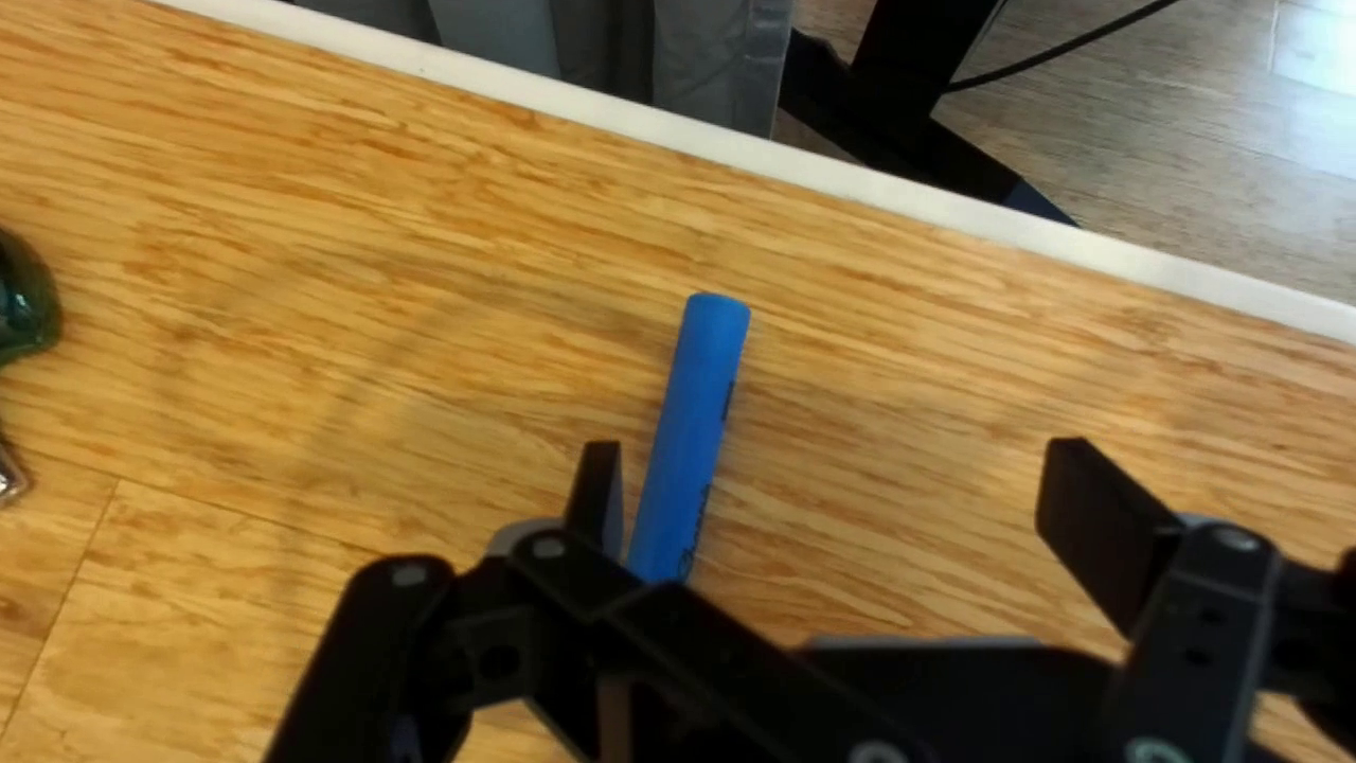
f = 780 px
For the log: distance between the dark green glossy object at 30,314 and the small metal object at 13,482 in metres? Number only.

0.044

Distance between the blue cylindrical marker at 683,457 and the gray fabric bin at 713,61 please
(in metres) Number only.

0.352

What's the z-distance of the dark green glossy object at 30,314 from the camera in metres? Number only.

0.204

